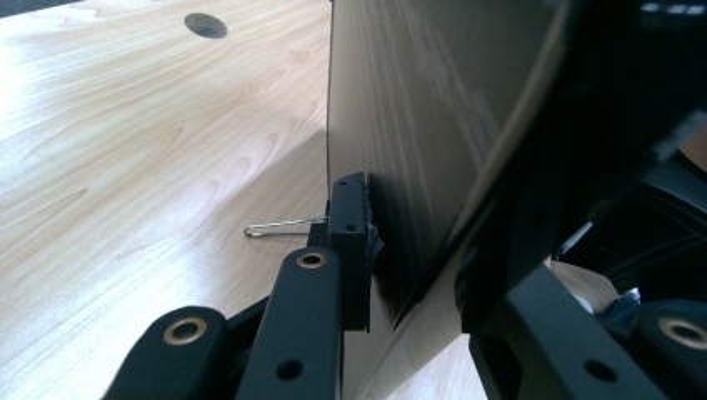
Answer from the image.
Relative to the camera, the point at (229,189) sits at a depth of 32 cm.
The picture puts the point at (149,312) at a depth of 24 cm.
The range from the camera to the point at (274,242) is 31 cm.
